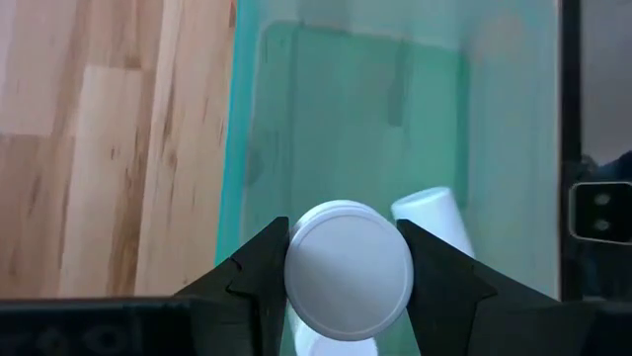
Taking depth into account, the point at <461, 102> and the point at <241, 123> are 170 mm apart.
The distance from the point at <469, 146> to the point at <180, 239> is 223 mm.
distance from the point at <152, 28> to the point at <480, 37> is roughly 247 mm
In this image, the depth of the point at <180, 239> is roughly 210 mm.
In camera coordinates, the point at <154, 78> has a depth of 214 mm.
The point at <480, 37> sits 255 mm from the camera.
The distance from the camera to the point at <241, 123> is 221 mm.
The depth of the point at <469, 146> is 249 mm.
